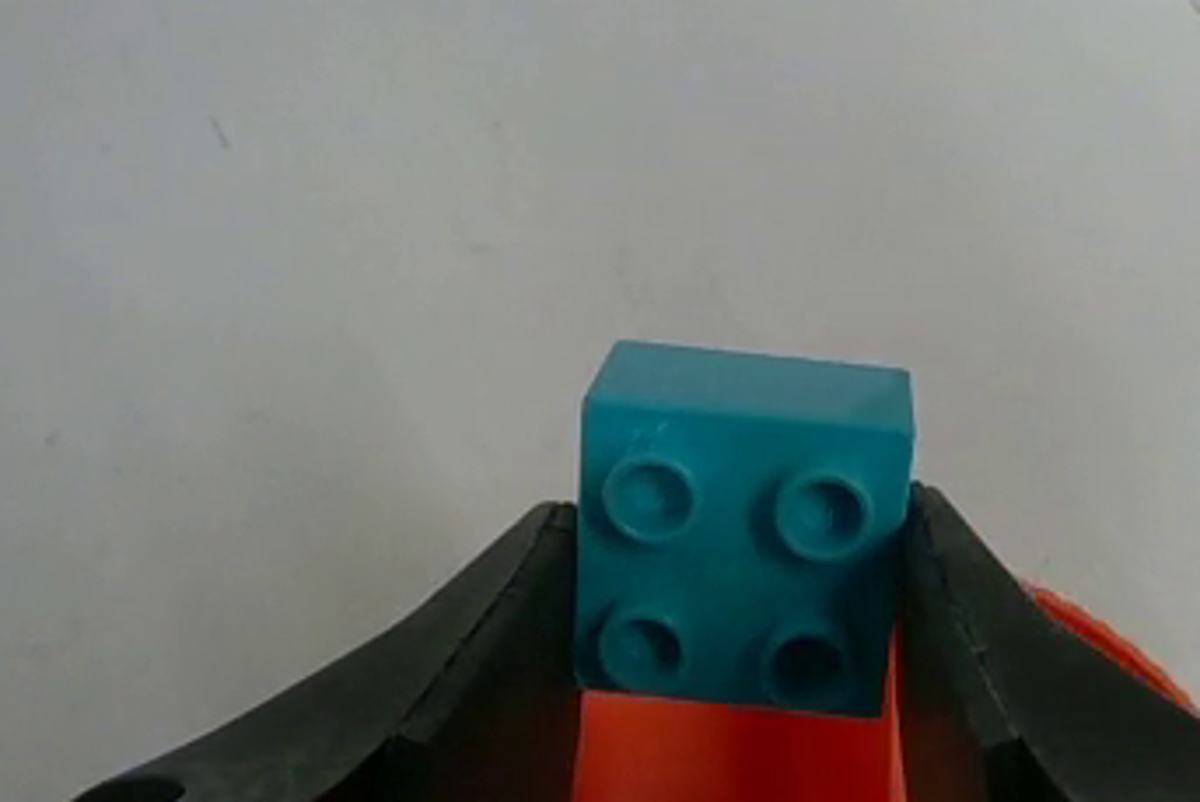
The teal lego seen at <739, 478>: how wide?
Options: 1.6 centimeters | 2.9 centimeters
2.9 centimeters
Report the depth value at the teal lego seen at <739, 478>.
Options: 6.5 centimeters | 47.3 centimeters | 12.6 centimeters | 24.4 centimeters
12.6 centimeters
